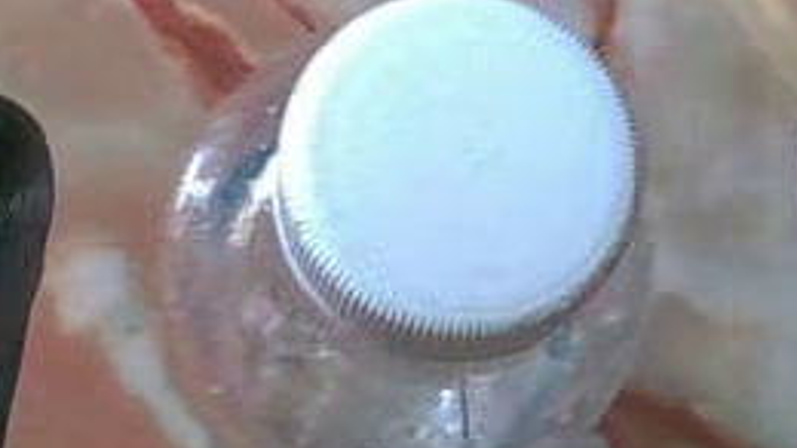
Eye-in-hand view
the white cap measured width - 3 centimeters
distance from camera to the small bottle - 10 centimeters
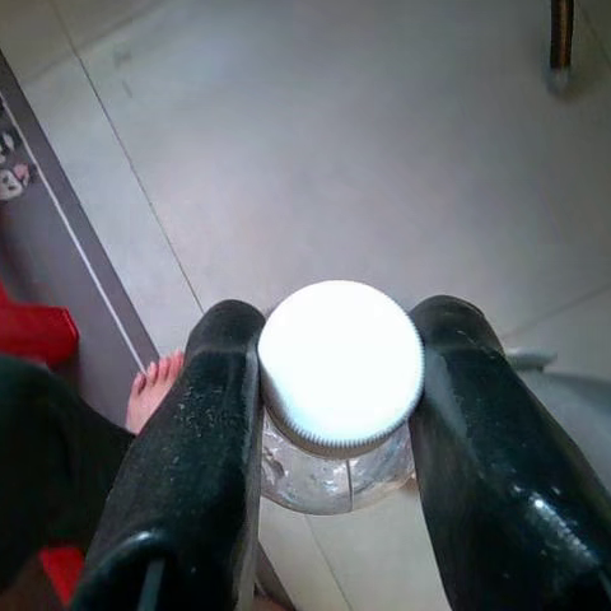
distance from camera to the white cap - 8 centimeters
